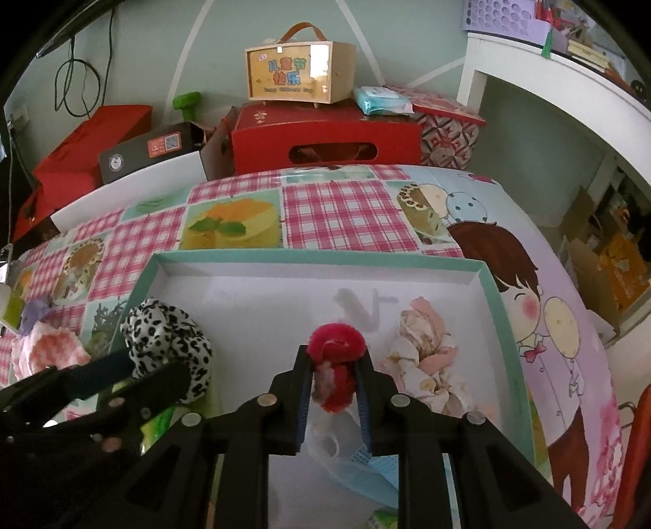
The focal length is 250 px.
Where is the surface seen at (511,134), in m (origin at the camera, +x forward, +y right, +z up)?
(0.583, 0.640, 0.538)

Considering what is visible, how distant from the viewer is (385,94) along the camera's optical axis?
36.1 centimetres

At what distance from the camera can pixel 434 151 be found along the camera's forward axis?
1.512ft

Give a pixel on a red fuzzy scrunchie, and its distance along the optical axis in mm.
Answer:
(336,346), 105 mm

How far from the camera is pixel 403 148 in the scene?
1.266ft

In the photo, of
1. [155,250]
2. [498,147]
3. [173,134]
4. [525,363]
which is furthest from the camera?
[498,147]

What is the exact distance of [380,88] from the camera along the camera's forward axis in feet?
1.259

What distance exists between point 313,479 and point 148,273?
0.677 feet

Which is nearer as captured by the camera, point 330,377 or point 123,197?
point 330,377

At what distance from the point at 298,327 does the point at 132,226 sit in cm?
26.8

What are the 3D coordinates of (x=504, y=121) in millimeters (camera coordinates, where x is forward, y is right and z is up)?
(544, 585, 557)

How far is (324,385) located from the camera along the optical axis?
0.349ft

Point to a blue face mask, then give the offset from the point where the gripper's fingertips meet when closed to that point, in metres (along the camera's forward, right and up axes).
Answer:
[358, 468], offset (-0.015, 0.015, -0.066)

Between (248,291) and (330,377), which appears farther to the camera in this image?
(248,291)

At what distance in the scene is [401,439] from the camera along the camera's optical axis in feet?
0.208

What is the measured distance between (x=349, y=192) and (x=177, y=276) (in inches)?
8.06

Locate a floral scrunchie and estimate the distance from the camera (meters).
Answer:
(427,358), 0.138 meters

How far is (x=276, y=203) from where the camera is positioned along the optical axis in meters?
0.262

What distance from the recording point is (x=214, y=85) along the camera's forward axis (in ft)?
1.348

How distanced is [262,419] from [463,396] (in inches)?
4.18
